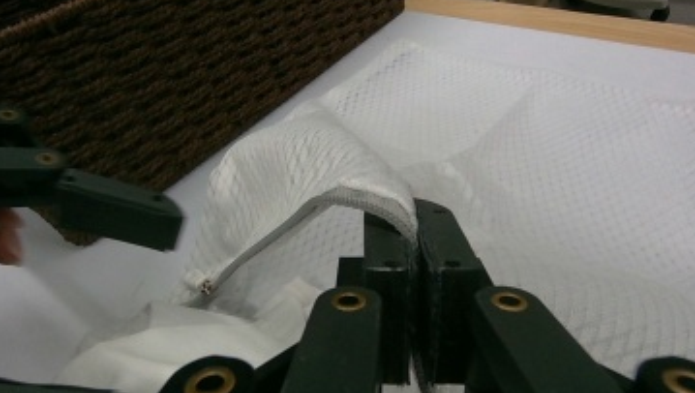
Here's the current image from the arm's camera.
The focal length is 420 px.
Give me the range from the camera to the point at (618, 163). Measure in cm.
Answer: approximately 24.6 centimetres
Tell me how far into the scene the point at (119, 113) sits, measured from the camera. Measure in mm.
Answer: approximately 253 millimetres
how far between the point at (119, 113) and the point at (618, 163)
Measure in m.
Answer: approximately 0.299 metres
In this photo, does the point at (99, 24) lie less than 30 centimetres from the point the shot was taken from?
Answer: yes
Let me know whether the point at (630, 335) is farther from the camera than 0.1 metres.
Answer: yes
